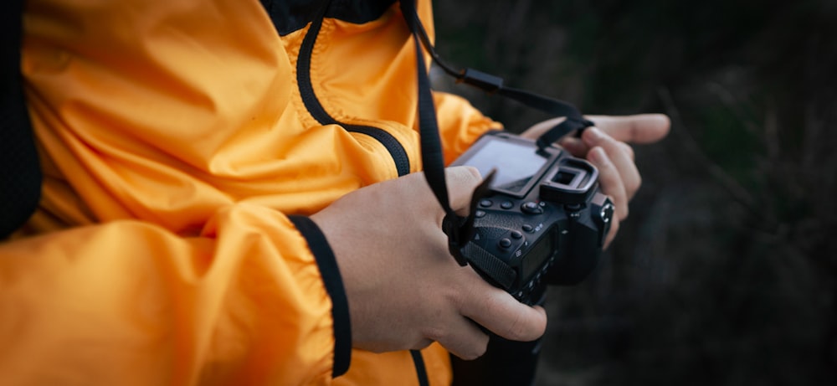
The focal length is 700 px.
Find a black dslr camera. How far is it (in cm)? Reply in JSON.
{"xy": [534, 215], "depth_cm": 49.1}
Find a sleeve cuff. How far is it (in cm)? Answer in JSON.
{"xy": [331, 290], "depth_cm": 39.3}
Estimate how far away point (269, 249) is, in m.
0.379
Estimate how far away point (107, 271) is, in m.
0.355
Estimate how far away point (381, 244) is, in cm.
41.7
